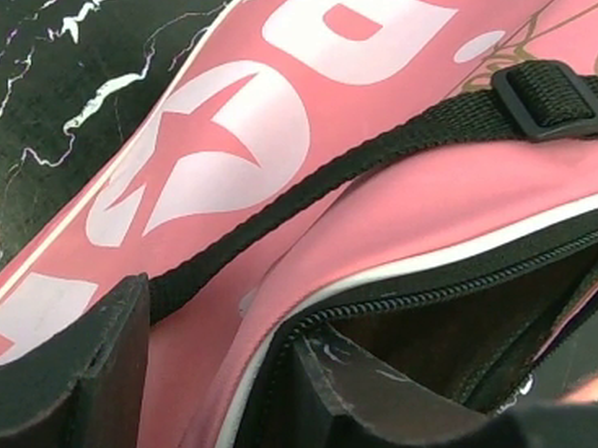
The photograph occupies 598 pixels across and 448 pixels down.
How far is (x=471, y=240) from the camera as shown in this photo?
0.414 ft

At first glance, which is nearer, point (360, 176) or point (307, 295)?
point (307, 295)

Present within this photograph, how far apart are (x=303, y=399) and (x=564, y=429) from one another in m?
0.07

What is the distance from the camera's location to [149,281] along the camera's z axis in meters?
0.14

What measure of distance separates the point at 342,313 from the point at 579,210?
5.1 centimetres

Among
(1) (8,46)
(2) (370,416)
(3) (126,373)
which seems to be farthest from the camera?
(1) (8,46)

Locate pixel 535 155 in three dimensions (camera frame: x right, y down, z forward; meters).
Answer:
(0.049, -0.014, 0.140)

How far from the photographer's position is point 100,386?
0.286 ft

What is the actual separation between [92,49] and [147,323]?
0.22 meters

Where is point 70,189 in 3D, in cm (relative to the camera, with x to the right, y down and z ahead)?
(-11.4, -1.7, 30.7)

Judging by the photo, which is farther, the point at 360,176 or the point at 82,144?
the point at 82,144

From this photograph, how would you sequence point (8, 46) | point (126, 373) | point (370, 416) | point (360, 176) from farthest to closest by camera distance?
point (8, 46) > point (360, 176) > point (126, 373) > point (370, 416)

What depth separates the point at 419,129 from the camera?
0.475 feet

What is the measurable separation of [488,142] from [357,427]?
0.09m

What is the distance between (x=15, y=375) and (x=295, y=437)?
0.158ft

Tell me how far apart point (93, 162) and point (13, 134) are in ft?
0.14

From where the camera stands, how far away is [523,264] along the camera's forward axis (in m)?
0.13

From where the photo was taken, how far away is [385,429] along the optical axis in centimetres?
6.8

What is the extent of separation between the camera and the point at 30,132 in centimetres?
30.0

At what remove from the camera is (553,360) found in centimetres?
40.2

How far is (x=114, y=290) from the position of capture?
0.13m

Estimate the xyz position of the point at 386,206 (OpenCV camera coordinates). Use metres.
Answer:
(0.018, -0.004, 0.133)

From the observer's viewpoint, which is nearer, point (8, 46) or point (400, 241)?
point (400, 241)
